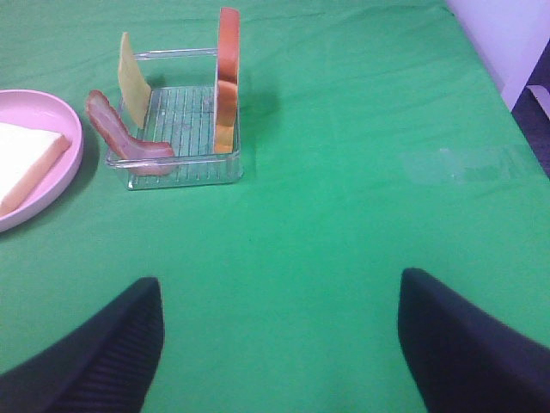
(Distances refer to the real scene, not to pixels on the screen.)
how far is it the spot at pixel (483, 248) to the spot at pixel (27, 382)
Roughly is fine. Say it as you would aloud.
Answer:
Sixteen inches.
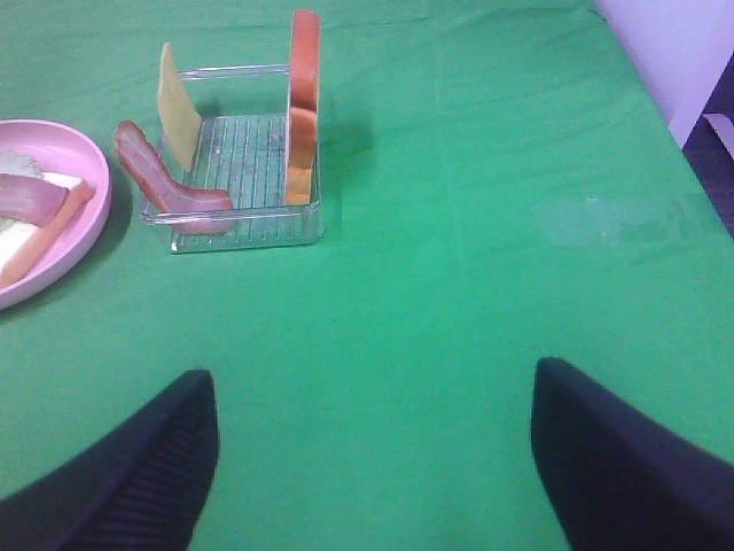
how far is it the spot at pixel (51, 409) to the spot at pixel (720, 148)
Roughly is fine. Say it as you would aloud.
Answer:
Twenty-five inches.
